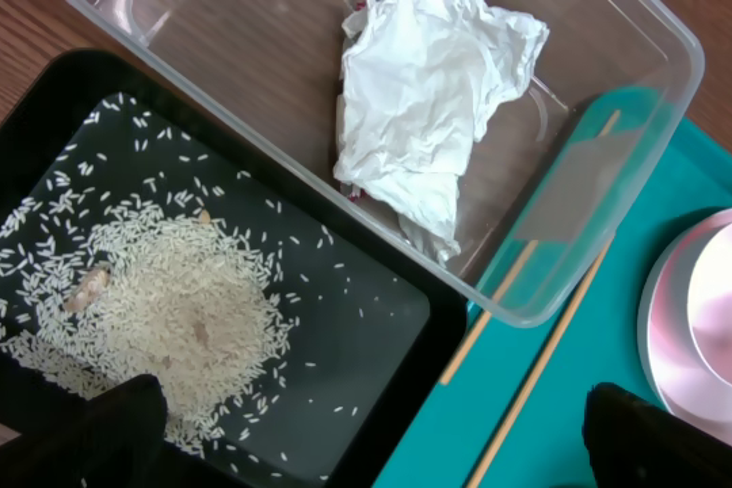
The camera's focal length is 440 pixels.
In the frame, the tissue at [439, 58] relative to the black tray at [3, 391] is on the right.
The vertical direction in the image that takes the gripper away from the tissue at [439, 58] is down.
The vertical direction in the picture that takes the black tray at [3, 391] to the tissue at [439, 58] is up.
